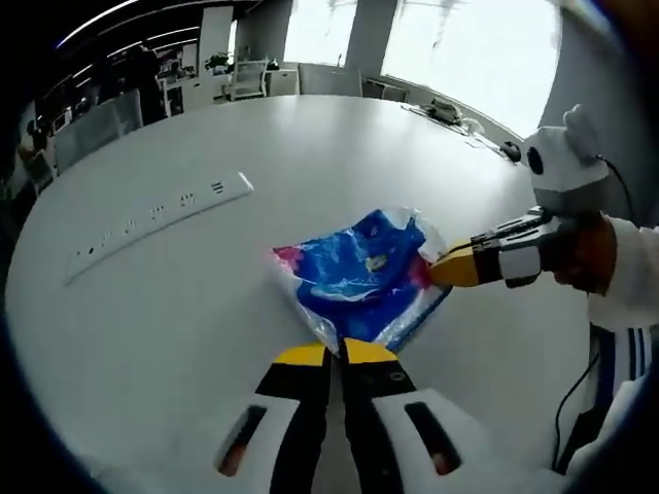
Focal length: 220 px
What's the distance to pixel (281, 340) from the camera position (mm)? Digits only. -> 137
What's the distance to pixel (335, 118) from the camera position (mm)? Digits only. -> 511
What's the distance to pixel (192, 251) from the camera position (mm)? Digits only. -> 169
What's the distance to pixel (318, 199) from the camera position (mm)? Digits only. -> 250
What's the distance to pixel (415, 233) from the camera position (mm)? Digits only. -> 168
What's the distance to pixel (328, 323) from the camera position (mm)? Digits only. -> 124
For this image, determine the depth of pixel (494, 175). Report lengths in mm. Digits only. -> 508
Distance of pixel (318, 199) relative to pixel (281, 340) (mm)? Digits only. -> 165
